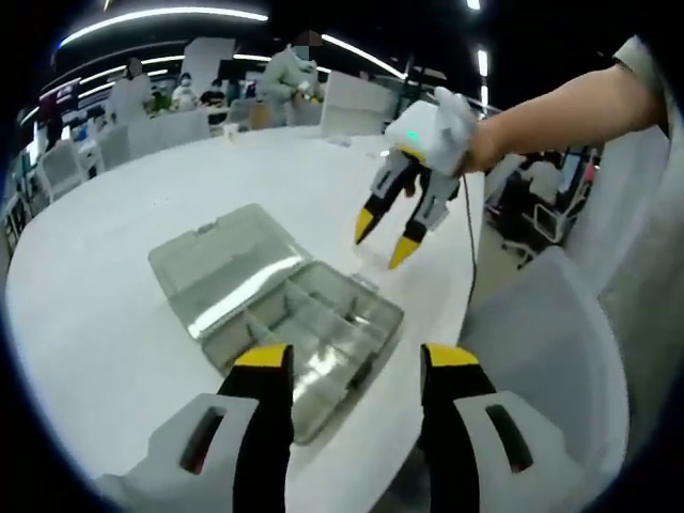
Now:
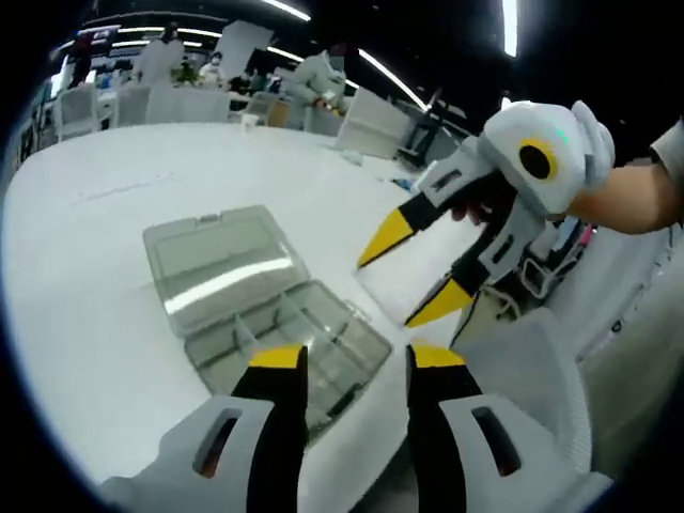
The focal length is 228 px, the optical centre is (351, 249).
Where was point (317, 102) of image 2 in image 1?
[295, 95]
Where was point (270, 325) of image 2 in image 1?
[283, 314]
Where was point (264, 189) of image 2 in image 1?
[257, 190]
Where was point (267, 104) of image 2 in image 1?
[247, 109]
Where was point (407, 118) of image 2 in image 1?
[386, 90]
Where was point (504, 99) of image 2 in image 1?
[479, 52]
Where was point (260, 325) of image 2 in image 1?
[272, 316]
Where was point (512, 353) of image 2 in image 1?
[530, 298]
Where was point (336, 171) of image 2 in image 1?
[325, 156]
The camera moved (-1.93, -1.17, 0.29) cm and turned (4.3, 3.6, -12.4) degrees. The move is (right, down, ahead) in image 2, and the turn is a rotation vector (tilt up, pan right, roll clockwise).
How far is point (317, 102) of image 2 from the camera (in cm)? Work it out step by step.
Match in image 1: (295, 95)
Lens distortion: too large to triangulate
Estimated depth ≈ 127.1 cm
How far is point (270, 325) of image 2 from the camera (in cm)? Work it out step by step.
Match in image 1: (283, 314)
Lens distortion: too large to triangulate
Estimated depth ≈ 22.5 cm
